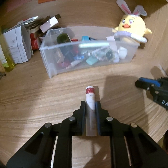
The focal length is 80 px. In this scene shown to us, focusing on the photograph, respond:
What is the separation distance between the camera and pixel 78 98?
5.85 inches

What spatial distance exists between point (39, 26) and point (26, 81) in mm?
223

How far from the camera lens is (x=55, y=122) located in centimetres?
11.7

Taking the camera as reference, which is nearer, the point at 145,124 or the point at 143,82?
the point at 145,124

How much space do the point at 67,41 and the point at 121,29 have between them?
0.952 feet

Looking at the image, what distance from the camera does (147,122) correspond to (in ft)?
0.359

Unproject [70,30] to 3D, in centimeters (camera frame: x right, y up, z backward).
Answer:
(-5.2, 19.0, -23.2)

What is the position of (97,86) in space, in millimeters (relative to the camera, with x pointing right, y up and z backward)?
(28, -5, -166)

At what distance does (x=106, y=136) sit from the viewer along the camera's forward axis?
0.338 ft

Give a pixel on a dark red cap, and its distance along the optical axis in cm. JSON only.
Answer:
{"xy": [90, 90], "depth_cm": 13.4}

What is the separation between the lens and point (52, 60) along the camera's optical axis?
147 millimetres

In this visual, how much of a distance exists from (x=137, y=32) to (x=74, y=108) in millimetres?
384

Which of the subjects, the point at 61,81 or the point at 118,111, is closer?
the point at 118,111

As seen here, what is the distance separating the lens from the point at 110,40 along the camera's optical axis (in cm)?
26.3

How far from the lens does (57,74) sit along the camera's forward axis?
18.5 cm

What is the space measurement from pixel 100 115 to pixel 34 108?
12.5cm

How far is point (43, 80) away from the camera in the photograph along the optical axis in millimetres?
173

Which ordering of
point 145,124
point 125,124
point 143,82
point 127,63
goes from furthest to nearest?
point 127,63, point 143,82, point 145,124, point 125,124
